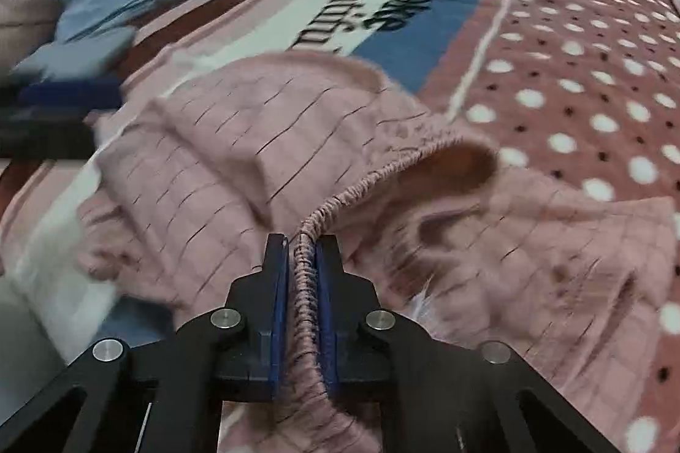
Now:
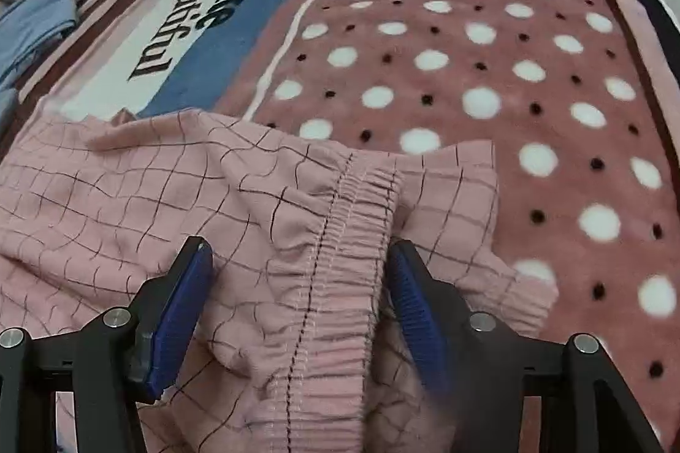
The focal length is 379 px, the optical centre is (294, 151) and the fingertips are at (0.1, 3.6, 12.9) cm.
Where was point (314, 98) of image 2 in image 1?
[507, 129]
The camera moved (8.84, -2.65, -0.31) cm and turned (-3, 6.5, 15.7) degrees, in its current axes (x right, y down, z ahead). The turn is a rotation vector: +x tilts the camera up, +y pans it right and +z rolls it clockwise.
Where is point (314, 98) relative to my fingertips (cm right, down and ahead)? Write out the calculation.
In image 1: (507, 129)
Lens distortion: too large to triangulate
Estimated depth ≈ 22.8 cm
Right of the camera = (x - centre x) × depth / focal length = (314 - 294) × 22.8 / 379 = 1.2 cm
Down from the camera = (y - centre y) × depth / focal length = (98 - 151) × 22.8 / 379 = -3.2 cm
From the fingertips = (right, down, depth) - fingertips = (1.2, -3.2, 22.8) - (0.1, 3.6, 12.9) = (1.1, -6.8, 9.9) cm
Would closing now pinch that exact spot? no
